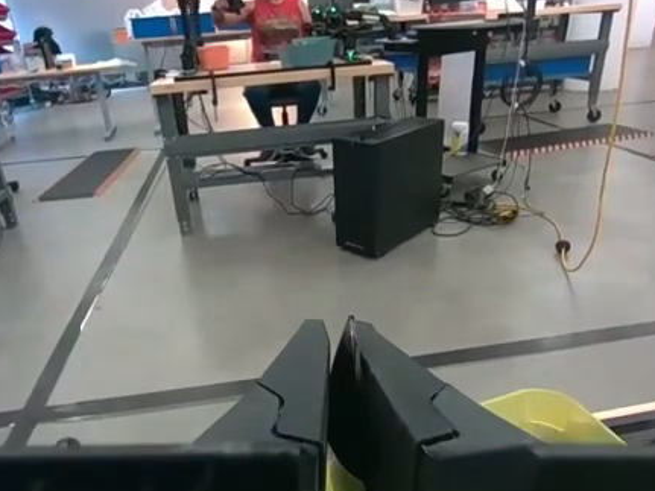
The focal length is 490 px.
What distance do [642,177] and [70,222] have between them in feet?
11.730

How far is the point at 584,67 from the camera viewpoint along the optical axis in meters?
4.443

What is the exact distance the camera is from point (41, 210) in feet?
10.378

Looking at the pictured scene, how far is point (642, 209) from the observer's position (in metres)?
2.794

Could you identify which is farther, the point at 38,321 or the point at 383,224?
the point at 383,224

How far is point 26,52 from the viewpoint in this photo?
483.7cm

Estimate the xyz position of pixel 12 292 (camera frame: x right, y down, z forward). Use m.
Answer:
(-1.472, 0.219, 2.184)

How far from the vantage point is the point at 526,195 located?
3.057 m

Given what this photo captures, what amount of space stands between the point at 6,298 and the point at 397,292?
5.793 feet

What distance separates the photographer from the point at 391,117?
2.668 metres

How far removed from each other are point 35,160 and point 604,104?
525.3 cm

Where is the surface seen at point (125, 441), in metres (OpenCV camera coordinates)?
(-0.590, 0.572, 1.378)

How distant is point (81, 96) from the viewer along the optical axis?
5614 mm

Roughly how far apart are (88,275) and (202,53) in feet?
4.469

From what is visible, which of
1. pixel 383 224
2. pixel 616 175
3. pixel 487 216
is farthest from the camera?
pixel 616 175

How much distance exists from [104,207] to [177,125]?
2.827 feet

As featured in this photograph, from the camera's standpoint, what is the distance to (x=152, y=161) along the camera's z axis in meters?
4.129

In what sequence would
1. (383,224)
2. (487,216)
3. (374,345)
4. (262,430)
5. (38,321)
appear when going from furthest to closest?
(487,216)
(383,224)
(38,321)
(374,345)
(262,430)

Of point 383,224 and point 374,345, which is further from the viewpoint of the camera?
point 383,224

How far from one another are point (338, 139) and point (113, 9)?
4.010 m

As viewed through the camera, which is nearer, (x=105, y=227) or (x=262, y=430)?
(x=262, y=430)

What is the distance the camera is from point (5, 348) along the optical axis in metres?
1.794

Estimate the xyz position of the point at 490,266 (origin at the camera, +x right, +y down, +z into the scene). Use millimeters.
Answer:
(732, 98, 2291)
